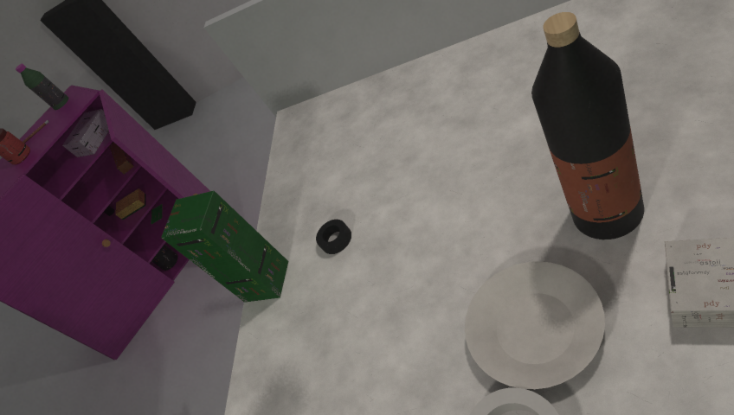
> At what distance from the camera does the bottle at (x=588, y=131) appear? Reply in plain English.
By my estimate, the bottle at (x=588, y=131) is 578 mm from the camera.
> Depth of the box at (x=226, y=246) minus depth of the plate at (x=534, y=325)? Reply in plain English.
From the viewpoint, the box at (x=226, y=246) is farther than the plate at (x=534, y=325) by approximately 123 mm.
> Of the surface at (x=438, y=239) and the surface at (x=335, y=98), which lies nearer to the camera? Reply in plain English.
The nearer to the camera, of the surface at (x=438, y=239) and the surface at (x=335, y=98), is the surface at (x=438, y=239).
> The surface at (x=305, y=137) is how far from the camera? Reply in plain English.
From the lens, the surface at (x=305, y=137) is about 1144 mm away.
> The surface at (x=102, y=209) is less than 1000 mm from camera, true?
No.
